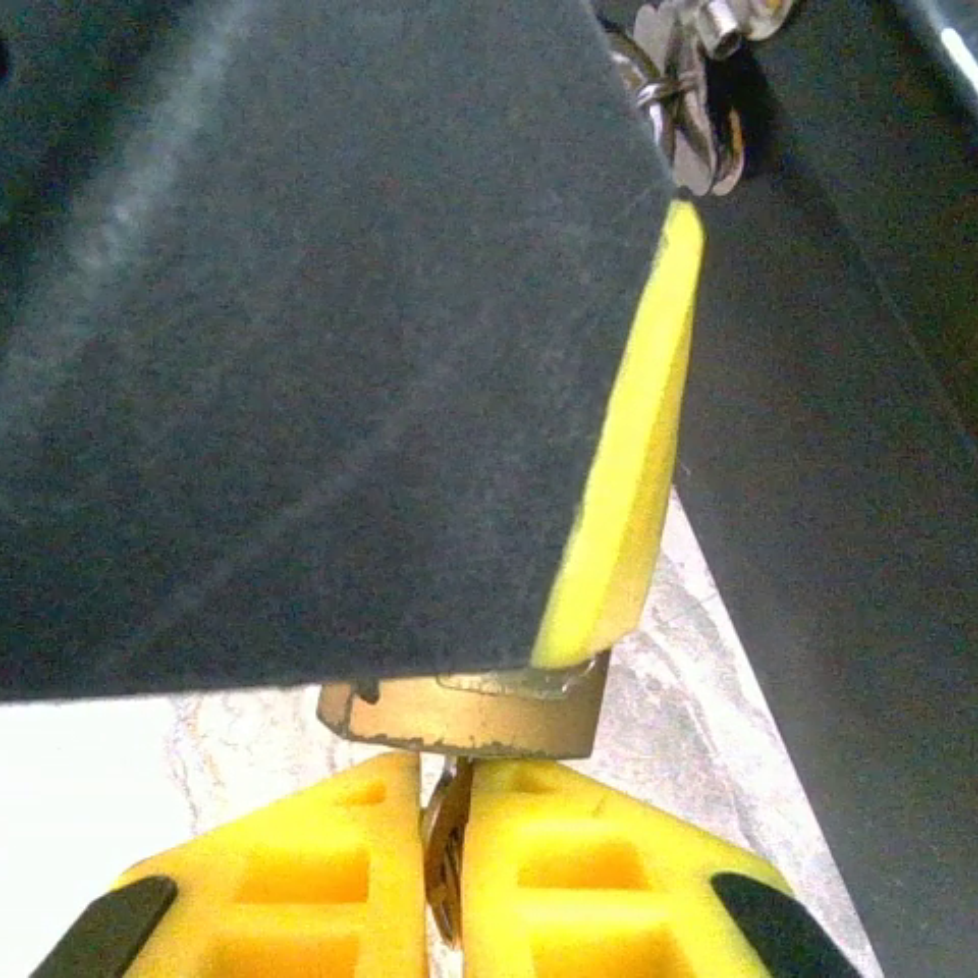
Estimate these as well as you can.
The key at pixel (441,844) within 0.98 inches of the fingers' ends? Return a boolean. True
